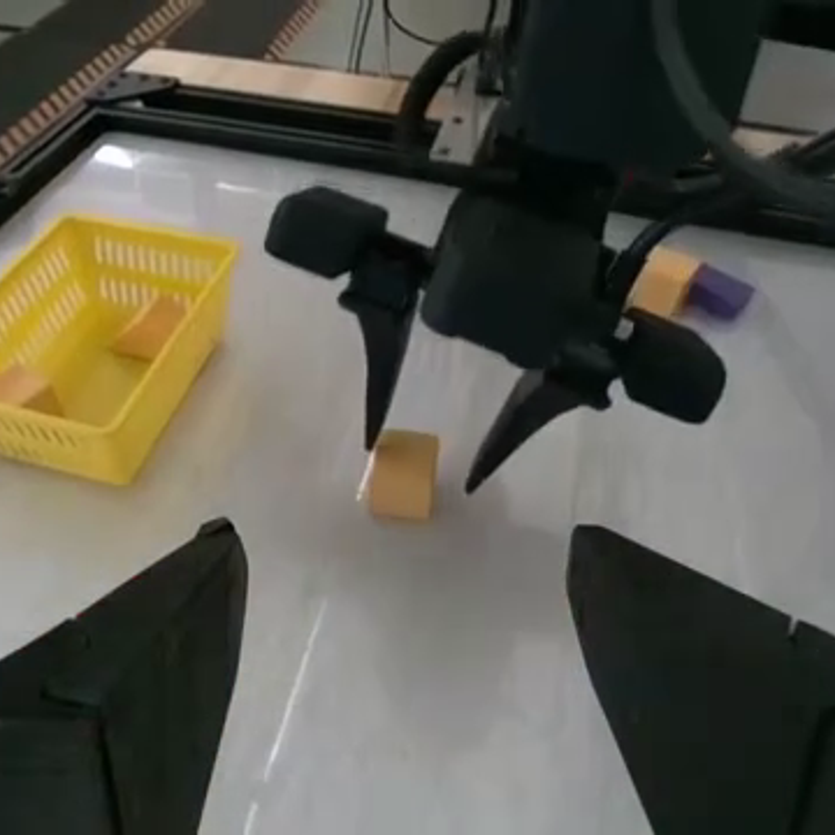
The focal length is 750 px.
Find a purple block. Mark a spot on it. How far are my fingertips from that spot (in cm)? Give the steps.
Where the fingertips would meet: pixel (412, 556), depth ~ 11.0 cm
Purple block: pixel (720, 293), depth ~ 47.4 cm
Forward = object depth - fingertip depth = 47.4 - 11.0 = 36.4 cm
Right of the fingertips ~ 22.9 cm
Down from the fingertips ~ -10.2 cm
Straight-line distance = sqrt(forward**2 + right**2 + down**2) = sqrt(36.4**2 + 22.9**2 + (-10.2)**2) = 44.2 cm
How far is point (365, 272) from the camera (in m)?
0.302
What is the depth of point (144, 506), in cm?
37.1
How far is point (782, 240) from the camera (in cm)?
54.4
